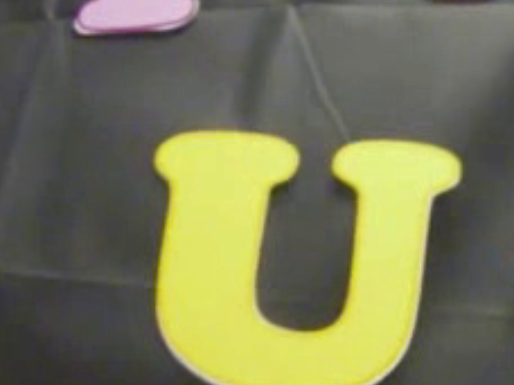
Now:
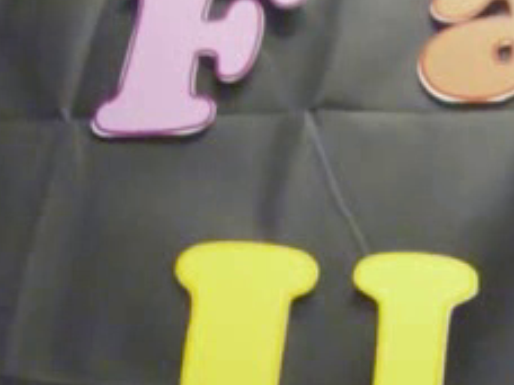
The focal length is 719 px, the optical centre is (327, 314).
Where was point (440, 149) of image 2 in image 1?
[424, 42]
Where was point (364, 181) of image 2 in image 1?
[346, 72]
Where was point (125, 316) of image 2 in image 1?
[104, 207]
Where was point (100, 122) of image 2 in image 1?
[82, 21]
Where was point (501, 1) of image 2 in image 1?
out of view
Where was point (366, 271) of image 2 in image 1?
[346, 159]
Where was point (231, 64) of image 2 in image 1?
out of view
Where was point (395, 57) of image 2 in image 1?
out of view
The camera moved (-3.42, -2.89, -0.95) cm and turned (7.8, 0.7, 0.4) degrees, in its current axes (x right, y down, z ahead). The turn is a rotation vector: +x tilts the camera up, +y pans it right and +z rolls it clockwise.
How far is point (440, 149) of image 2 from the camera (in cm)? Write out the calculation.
Same point in image 1: (424, 42)
Lens distortion: too large to triangulate
Depth by eye: about 86.4 cm
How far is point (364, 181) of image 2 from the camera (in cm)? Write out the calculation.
Same point in image 1: (346, 72)
Lens distortion: too large to triangulate
Depth by eye: about 87.2 cm
